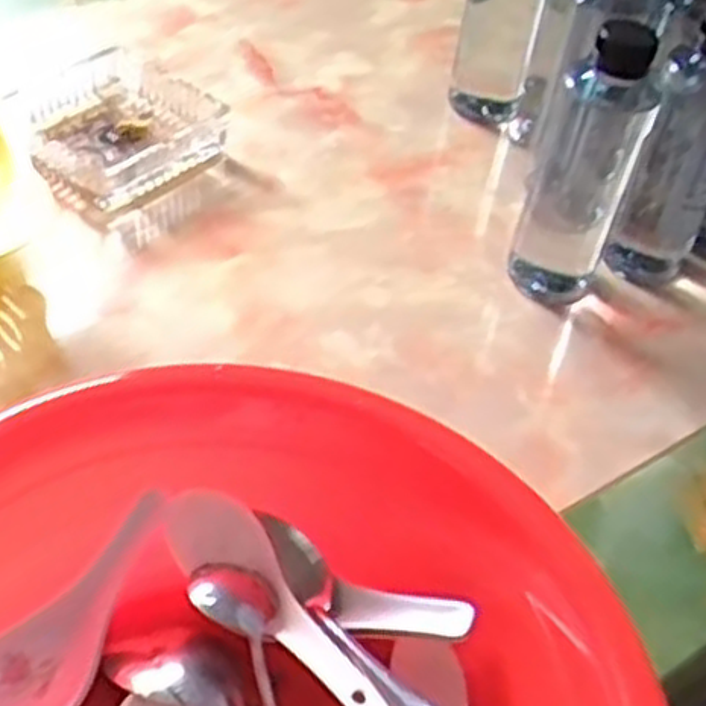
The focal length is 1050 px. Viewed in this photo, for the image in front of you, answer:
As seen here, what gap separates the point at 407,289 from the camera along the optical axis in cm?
65.4

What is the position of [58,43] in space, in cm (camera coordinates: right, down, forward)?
(-24.1, -25.4, 83.5)

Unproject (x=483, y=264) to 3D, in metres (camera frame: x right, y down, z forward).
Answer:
(0.084, -0.057, 0.678)

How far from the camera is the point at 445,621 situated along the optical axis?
442 mm

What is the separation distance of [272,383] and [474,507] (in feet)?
0.336

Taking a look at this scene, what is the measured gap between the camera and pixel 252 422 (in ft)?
1.533

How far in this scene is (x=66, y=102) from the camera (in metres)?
0.735

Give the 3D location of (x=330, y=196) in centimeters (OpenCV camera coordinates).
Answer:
(-1.5, -10.5, 70.1)

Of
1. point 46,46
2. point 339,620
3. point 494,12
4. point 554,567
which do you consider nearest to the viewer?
point 554,567

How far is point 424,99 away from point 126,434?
45.3 centimetres

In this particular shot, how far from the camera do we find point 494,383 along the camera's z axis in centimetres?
61.0

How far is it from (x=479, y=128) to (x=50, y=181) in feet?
1.058

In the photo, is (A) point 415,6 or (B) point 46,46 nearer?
(B) point 46,46

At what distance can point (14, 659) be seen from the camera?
444mm

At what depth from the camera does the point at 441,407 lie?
59.2cm

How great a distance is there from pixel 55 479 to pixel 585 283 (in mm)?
375

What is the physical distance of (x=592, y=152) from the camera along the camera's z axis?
593 mm

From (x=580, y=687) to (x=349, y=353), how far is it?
24.9 centimetres

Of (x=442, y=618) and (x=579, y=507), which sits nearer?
(x=442, y=618)

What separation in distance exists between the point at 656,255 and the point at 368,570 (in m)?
0.334

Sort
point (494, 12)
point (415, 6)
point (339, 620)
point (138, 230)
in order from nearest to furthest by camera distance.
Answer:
point (339, 620), point (138, 230), point (494, 12), point (415, 6)

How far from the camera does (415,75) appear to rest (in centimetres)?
83.6
